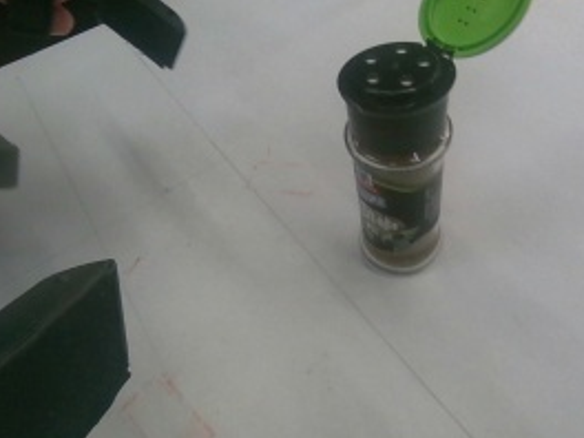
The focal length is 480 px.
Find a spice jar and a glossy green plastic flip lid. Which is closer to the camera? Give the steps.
Spice jar: at (397, 200), depth: about 19.6 cm
Glossy green plastic flip lid: at (476, 16), depth: about 17.0 cm
Comparison: 17.0 < 19.6
Closer: glossy green plastic flip lid
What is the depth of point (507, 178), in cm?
26.7
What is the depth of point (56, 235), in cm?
29.2
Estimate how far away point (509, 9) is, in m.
0.163
